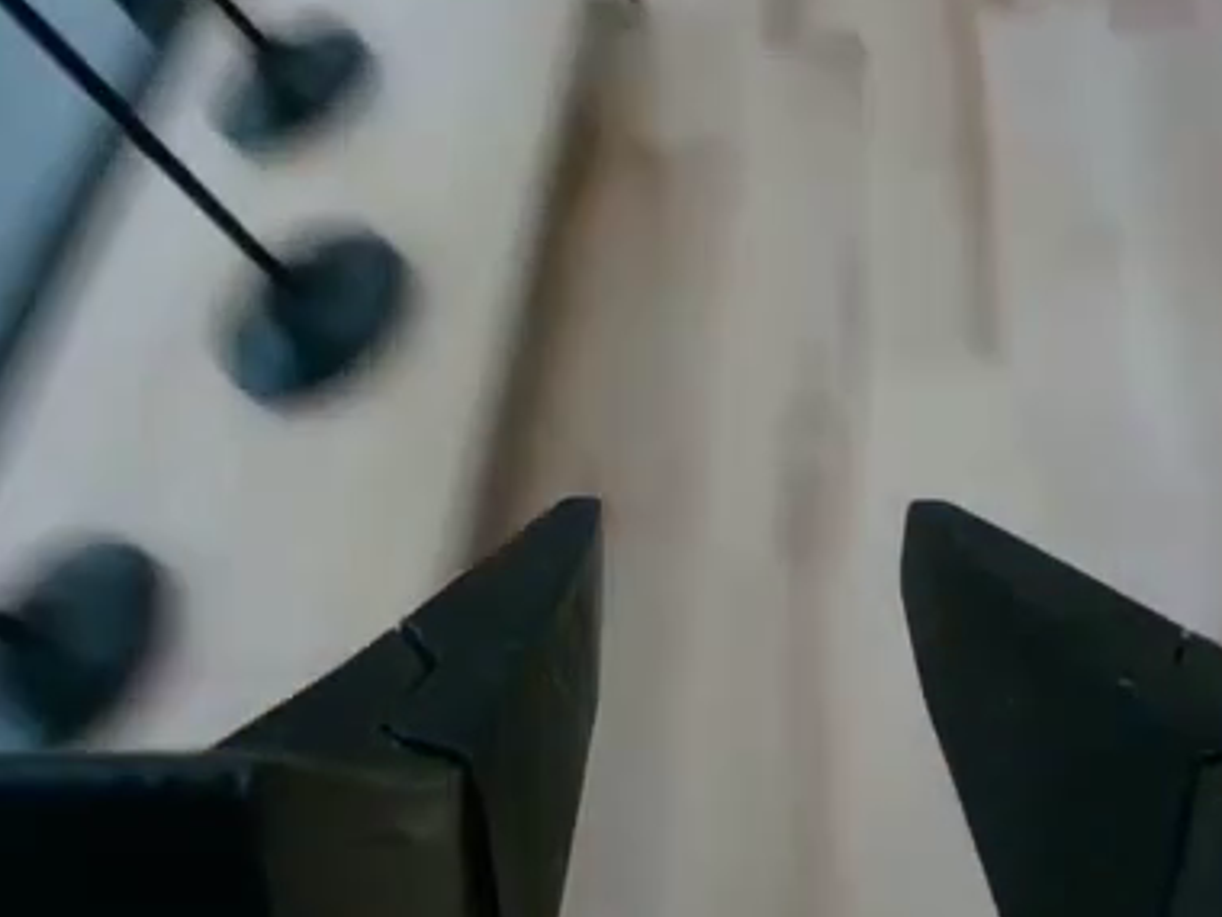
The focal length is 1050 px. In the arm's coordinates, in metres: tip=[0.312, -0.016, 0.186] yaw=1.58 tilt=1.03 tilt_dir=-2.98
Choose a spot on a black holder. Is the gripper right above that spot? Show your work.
Black holder: at (313, 65)
Where the gripper would land: (899, 891)
Error right in the image ≈ -0.185 m
Error up in the image ≈ 0.296 m
Image right, in the arm's axes = (cos(yaw), sin(yaw)) = (cos(1.58), sin(1.58)) = (-0.009, 1.000)
Image up, in the arm's axes = (-sin(yaw), cos(yaw)) = (-1.000, -0.009)
Move = error right × image right + error up × image up = -0.185 × (-0.009, 1.000) + 0.296 × (-1.000, -0.009) = (-0.294, -0.188) m
New position = tip + move = (0.312, -0.016) + (-0.294, -0.188) = (0.018, -0.204) m
Length of the move = √((-0.294)² + (-0.188)²) = 0.349 m
Lined up (within 0.02 m)? 0.349 ≥ 0.02, so no
